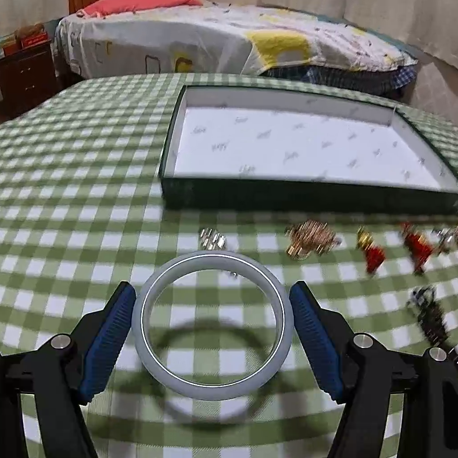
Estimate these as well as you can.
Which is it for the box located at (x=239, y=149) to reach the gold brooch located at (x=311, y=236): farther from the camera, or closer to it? closer
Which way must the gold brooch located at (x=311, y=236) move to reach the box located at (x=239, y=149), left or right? left
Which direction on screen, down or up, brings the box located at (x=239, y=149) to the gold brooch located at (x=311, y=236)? down
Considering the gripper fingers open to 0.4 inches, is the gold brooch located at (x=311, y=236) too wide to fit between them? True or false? True
